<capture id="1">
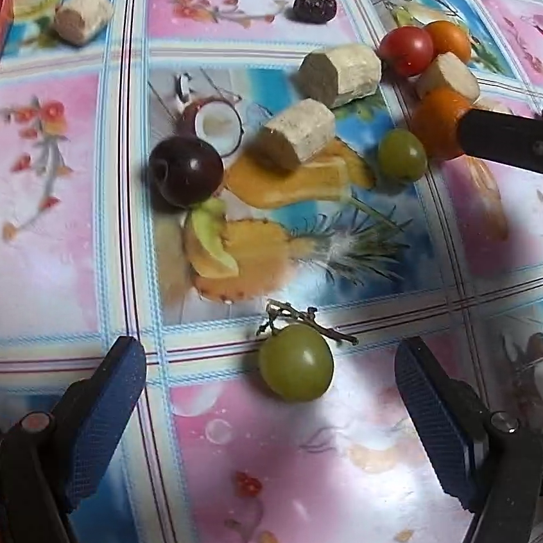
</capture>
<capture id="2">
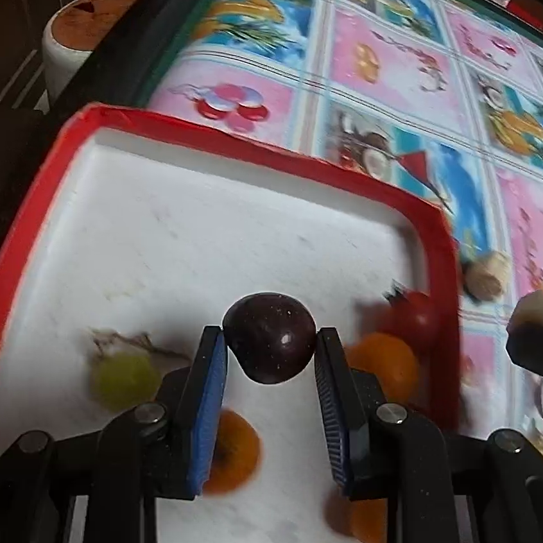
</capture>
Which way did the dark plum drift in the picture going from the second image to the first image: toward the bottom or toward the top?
toward the top
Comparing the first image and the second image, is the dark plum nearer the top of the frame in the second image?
no
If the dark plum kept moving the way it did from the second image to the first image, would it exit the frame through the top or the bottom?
the top
